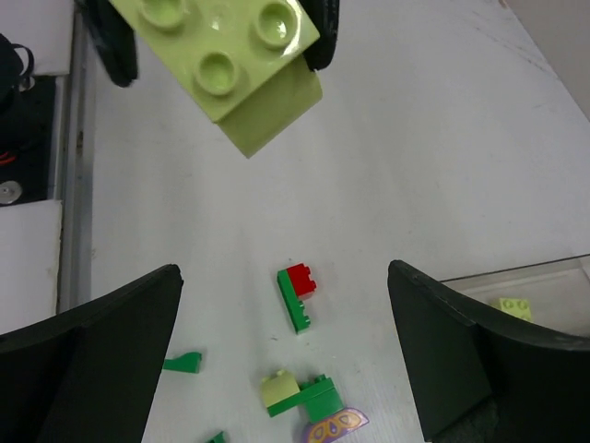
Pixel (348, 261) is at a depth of 416 mm.
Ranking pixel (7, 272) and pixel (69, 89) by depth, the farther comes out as pixel (69, 89).
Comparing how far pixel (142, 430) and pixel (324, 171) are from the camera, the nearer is pixel (142, 430).
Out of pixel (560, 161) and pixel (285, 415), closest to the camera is pixel (285, 415).
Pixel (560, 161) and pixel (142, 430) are 584 mm apart.
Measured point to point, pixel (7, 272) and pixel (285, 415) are 326 mm apart.
